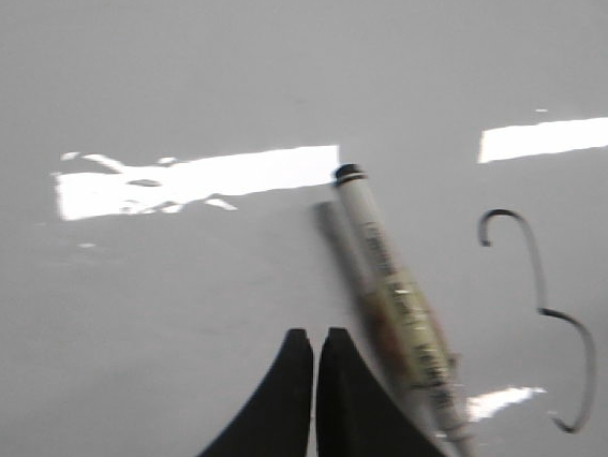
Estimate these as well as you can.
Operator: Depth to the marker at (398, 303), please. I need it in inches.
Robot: around 8.1 inches
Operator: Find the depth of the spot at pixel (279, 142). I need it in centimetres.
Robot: around 23.3 centimetres
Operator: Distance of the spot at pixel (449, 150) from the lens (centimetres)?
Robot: around 27.1 centimetres
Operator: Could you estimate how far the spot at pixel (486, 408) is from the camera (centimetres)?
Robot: around 22.3 centimetres
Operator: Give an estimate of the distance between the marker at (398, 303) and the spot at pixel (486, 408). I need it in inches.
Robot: around 2.5 inches
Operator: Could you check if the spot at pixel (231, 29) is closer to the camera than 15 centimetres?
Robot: nope
